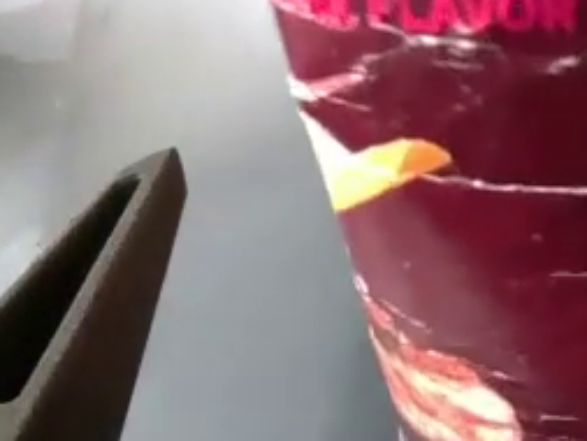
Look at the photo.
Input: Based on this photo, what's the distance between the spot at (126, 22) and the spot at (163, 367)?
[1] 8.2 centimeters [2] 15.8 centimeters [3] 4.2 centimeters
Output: [2] 15.8 centimeters
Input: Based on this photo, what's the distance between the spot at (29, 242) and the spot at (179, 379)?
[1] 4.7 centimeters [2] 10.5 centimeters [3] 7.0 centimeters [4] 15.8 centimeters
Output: [3] 7.0 centimeters
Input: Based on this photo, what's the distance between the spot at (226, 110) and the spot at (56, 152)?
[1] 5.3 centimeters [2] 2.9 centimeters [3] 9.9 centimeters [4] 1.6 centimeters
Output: [1] 5.3 centimeters
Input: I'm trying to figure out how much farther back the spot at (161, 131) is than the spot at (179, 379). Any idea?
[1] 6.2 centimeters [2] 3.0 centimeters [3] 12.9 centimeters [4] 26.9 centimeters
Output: [1] 6.2 centimeters
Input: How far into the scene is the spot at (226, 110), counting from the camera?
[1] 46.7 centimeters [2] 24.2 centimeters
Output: [2] 24.2 centimeters
